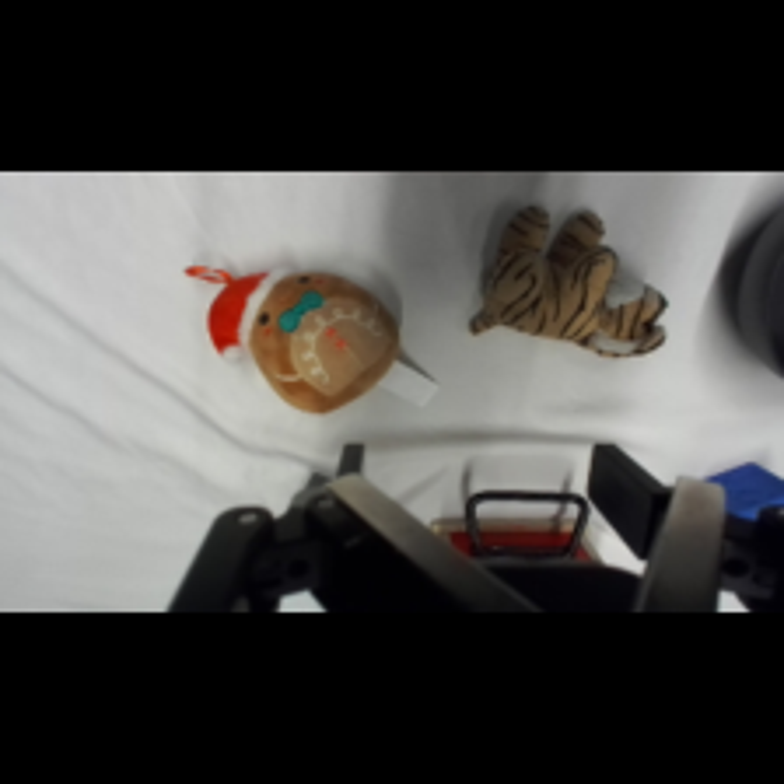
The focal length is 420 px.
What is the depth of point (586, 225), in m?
0.314
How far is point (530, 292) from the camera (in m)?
0.285
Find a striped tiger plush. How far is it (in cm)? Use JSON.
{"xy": [579, 295], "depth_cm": 29.0}
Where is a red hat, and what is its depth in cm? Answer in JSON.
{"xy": [229, 323], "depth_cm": 31.0}
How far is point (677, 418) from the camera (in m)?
0.383
